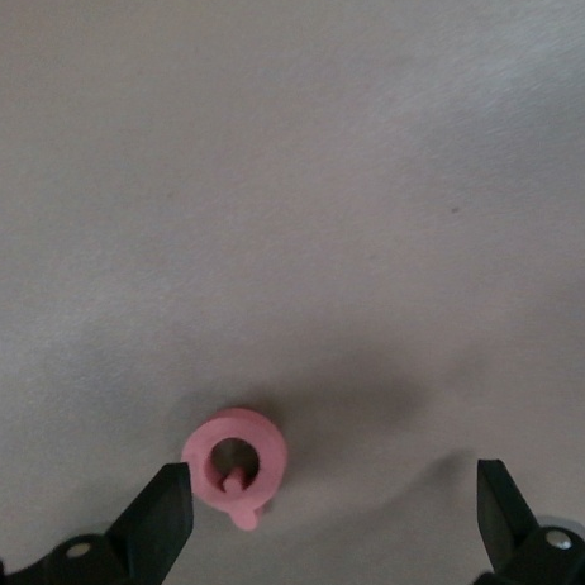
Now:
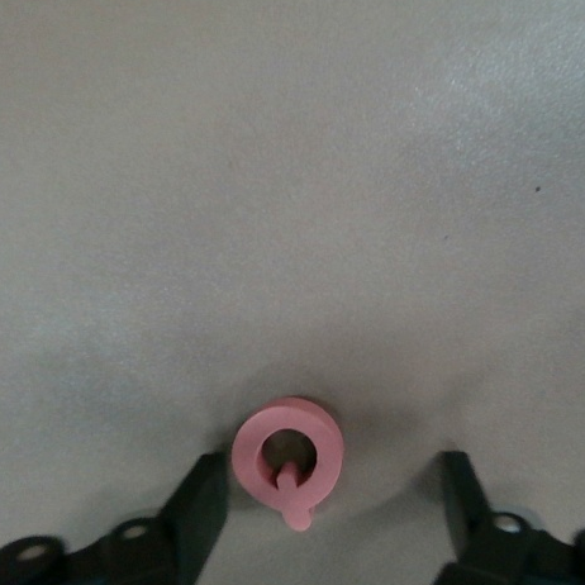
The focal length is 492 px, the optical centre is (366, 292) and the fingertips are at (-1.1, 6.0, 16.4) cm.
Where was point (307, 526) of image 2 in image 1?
[253, 526]
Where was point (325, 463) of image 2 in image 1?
[268, 468]
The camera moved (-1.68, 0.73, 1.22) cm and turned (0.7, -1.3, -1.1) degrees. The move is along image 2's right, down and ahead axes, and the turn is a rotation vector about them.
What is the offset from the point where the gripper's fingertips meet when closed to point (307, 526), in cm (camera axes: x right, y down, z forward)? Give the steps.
Match in image 1: (253, 526)
Lens distortion: small
With the camera's turn undone = (253, 526) rotated by (-0.7, 1.3, 1.1) degrees = (260, 530)
Disparity in x = 260 − 307 = -47 px
Pixels from centre = 260 − 366 = -106 px
Depth = (focal length × move right − pixels from centre × move ahead) ÷ disparity = (492 × (-1.68) − (-106) × 1.22) ÷ (-47) = (-826.56 − (-129.32)) ÷ (-47) = -697.24 ÷ (-47) = 14.8 cm
Right of the camera = (x − centre x) × depth ÷ focal length = (307 − 366) × 14.8 ÷ 492 = -1.8 cm
Down from the camera = (y − centre y) × depth ÷ focal length = (526 − 292) × 14.8 ÷ 492 = 7.0 cm
Offset = (right, down, depth) − fingertips = (-1.8, 7.0, 14.8) − (-1.1, 6.0, 16.4) = (-0.7, 1.0, -1.6) cm
Between the fingers? yes
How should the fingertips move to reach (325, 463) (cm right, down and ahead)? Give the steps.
Match in image 1: (268, 468)
Lens distortion: small
With the camera's turn undone = (268, 468) rotated by (-0.7, 1.3, 1.1) degrees = (276, 472)
Disparity in x = 276 − 325 = -49 px
Pixels from centre = 276 − 366 = -90 px
Depth = (focal length × move right − pixels from centre × move ahead) ÷ disparity = (492 × (-1.68) − (-90) × 1.22) ÷ (-49) = (-826.56 − (-109.8)) ÷ (-49) = -716.76 ÷ (-49) = 14.6 cm
Right of the camera = (x − centre x) × depth ÷ focal length = (325 − 366) × 14.6 ÷ 492 = -1.2 cm
Down from the camera = (y − centre y) × depth ÷ focal length = (463 − 292) × 14.6 ÷ 492 = 5.1 cm
Offset = (right, down, depth) − fingertips = (-1.2, 5.1, 14.6) − (-1.1, 6.0, 16.4) = (-0.1, -0.9, -1.8) cm
Between the fingers? maybe
